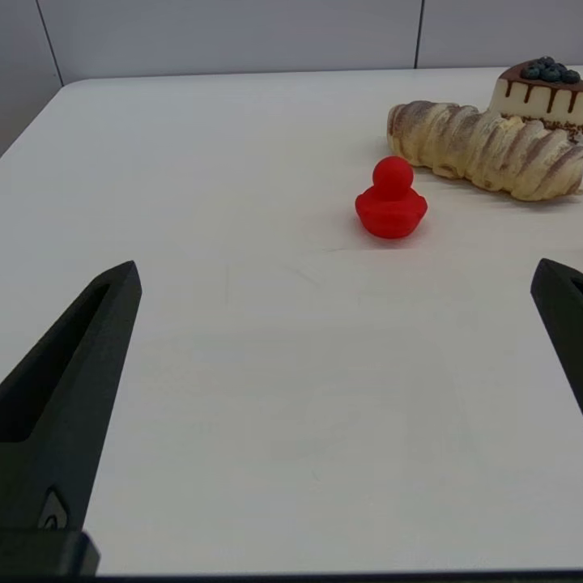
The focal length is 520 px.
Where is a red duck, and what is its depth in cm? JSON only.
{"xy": [390, 203], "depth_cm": 33.1}
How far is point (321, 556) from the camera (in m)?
0.189
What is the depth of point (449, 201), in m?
0.372
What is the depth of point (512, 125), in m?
0.369
